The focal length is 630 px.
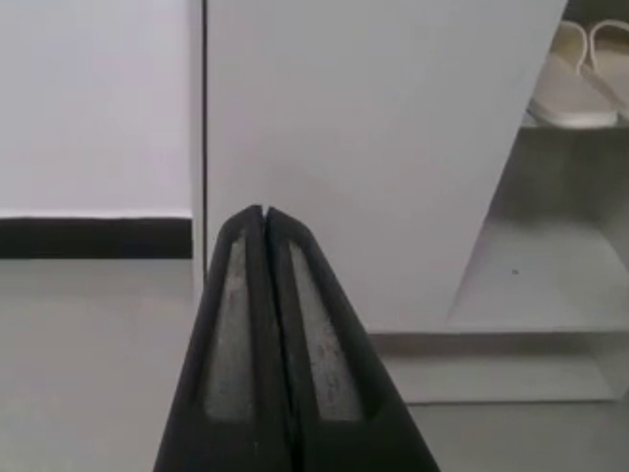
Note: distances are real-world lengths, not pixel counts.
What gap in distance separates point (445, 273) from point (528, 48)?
235 mm

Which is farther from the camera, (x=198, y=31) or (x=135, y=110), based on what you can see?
(x=135, y=110)

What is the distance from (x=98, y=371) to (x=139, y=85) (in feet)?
1.239

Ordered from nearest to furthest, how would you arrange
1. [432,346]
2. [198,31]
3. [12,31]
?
[198,31], [12,31], [432,346]

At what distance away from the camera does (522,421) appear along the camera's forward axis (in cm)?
84.4

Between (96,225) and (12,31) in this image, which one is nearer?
(12,31)

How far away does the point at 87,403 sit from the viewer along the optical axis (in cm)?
75.5

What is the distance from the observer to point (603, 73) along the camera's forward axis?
0.706 meters

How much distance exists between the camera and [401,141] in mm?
553

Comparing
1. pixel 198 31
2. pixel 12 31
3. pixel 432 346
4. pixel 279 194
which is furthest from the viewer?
pixel 432 346

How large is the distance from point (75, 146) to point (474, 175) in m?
0.524

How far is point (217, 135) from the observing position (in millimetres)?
521

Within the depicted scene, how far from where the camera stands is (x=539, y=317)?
76.4 cm

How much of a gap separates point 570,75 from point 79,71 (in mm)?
561

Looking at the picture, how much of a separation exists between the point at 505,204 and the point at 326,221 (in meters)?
0.384

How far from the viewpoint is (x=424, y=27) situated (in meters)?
0.494

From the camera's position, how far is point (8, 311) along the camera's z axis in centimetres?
83.6

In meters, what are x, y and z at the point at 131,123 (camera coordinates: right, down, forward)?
(-0.245, -0.150, 0.811)

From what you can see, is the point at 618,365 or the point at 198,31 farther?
the point at 618,365

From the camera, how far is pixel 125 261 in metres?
0.935

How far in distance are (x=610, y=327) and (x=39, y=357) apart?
70.3cm

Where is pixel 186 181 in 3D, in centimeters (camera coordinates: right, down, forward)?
(-18.4, -7.8, 87.9)

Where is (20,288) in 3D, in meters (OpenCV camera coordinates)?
(-0.435, 0.077, 0.866)
